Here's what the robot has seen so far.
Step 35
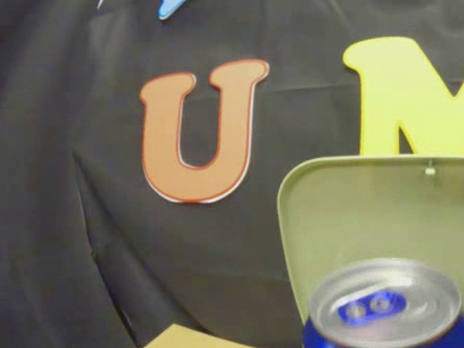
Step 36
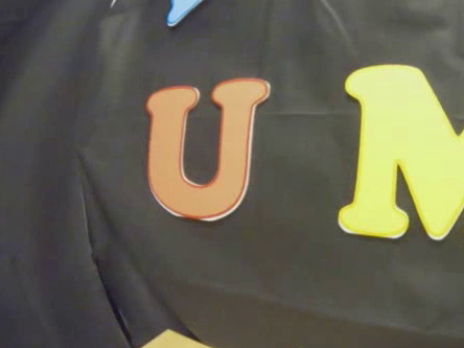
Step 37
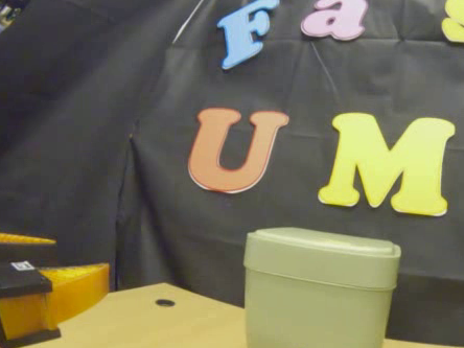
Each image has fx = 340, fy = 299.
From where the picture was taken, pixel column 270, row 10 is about 1180 mm away.
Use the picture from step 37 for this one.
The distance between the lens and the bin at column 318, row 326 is 361 mm.
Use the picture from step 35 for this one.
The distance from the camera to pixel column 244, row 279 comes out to 651 mm.
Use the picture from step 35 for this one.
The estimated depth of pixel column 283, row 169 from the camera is 585 mm.
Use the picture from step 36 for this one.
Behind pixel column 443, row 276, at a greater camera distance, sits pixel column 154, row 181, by 349 mm.
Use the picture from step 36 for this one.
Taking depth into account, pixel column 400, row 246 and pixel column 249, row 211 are 279 mm apart.
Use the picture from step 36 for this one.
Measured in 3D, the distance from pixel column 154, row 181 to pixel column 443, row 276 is 623 mm.
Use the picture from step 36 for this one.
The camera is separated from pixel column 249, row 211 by 608 mm.
